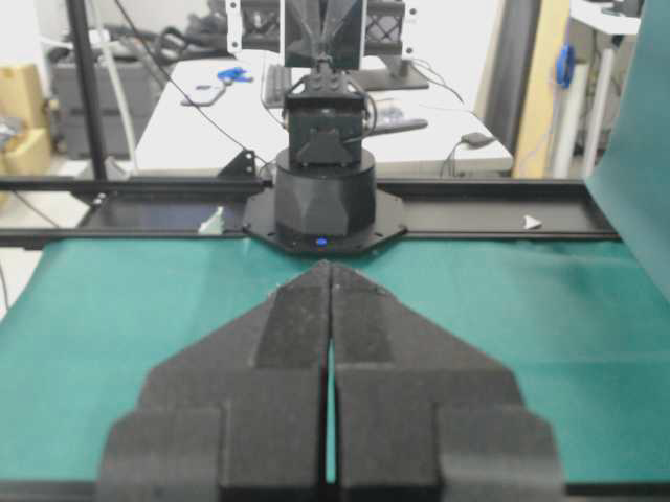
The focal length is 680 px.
the spot at column 232, row 250 depth (from camera) (centimetres) ... 79.4
camera range to the spot at column 417, row 389 (centimetres) ... 9.0
measured depth of the spot at column 92, row 402 (centimetres) ... 56.1
the spot at column 656, row 430 distance from the spot at column 92, row 402 (centimetres) ... 46.1
farther from camera (the spot at column 192, row 70 vs the spot at column 656, row 430) ... spot at column 192, row 70
the spot at column 588, row 52 or the spot at column 645, row 252 in front ... spot at column 645, row 252
